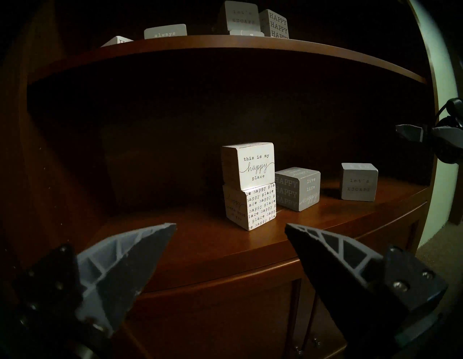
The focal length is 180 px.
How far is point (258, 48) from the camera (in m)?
0.215
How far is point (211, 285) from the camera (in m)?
0.258
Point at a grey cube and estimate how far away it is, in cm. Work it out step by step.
Pixel: (359, 182)
Endpoints: (341, 180), (377, 183)
Apparent size = √((377 − 341)² + (183 − 180)²) = 36 px
Actual size ≈ 8.0 cm
Distance = focal length × actual size ÷ apparent size = 180 × 8.0 ÷ 36 = 40.0 cm
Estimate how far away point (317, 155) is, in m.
0.598
